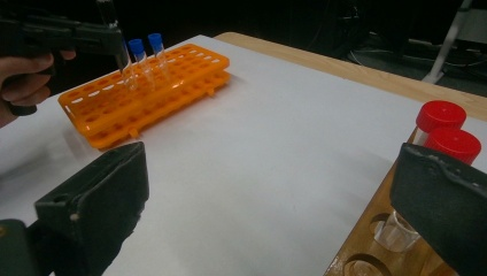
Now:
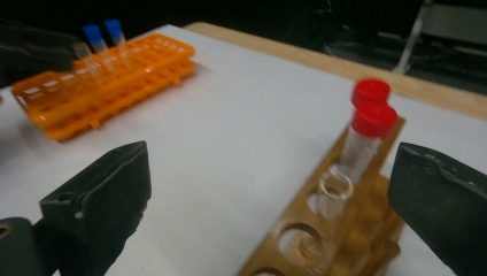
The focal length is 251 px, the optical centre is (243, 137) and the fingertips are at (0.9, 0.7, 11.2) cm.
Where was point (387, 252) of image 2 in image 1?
out of view
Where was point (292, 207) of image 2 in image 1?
[355, 236]
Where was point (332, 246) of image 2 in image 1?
out of view
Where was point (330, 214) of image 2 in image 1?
[397, 246]
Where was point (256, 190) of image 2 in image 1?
[299, 209]
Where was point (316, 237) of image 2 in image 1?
[384, 271]
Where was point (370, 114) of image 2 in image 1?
[447, 141]
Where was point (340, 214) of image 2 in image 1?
[409, 247]
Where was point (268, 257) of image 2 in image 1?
out of view
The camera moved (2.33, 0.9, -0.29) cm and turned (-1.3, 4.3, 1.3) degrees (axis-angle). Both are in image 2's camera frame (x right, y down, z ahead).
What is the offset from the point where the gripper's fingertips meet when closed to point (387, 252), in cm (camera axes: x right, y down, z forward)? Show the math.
In image 1: out of view, so can't triangulate
Estimated depth ≈ 13.5 cm
Right of the camera ≈ 7.9 cm
Down from the camera ≈ 6.3 cm
Offset = (right, down, depth) - fingertips = (7.9, 6.3, 13.5) - (0.9, 0.7, 11.2) = (7.0, 5.6, 2.3) cm
Between the fingers? no
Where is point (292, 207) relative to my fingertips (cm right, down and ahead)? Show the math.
In image 1: (355, 236)
Lens distortion: small
With the camera's turn undone = (355, 236) rotated by (1.3, -4.3, -1.3) degrees = (334, 224)
Shift in x = 334 - 292 = 42 px
Pixels from centre = 334 - 243 = 91 px
Depth = (focal length * move right - pixels from centre * move ahead) / shift = (251 * 2.33 - 91 * (-0.29)) / 42 = (584.83 - (-26.39)) / 42 = 611.22 / 42 = 14.6 cm
Right of the camera = (x - centre x) * depth / focal length = (292 - 243) * 14.6 / 251 = 2.9 cm
Down from the camera = (y - centre y) * depth / focal length = (207 - 137) * 14.6 / 251 = 4.1 cm
Offset = (right, down, depth) - fingertips = (2.9, 4.1, 14.6) - (0.9, 0.7, 11.2) = (2.0, 3.4, 3.4) cm
Between the fingers? no
